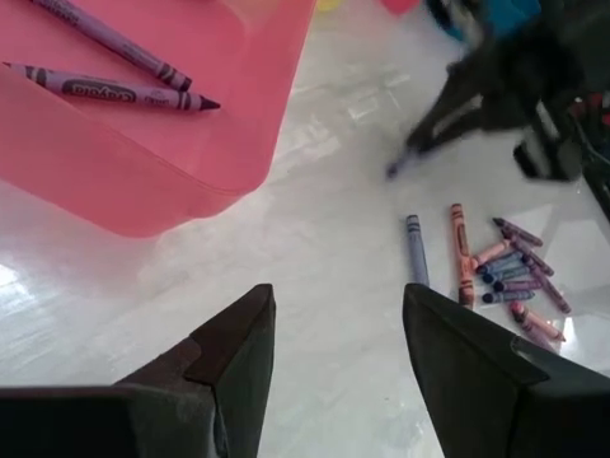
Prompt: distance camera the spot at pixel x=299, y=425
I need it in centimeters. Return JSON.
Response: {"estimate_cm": 18.2}

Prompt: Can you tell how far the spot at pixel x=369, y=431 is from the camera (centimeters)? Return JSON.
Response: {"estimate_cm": 20.2}

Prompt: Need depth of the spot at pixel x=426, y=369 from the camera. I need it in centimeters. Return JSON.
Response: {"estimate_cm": 9.0}

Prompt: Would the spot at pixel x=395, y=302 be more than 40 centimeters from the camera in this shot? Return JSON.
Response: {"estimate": false}

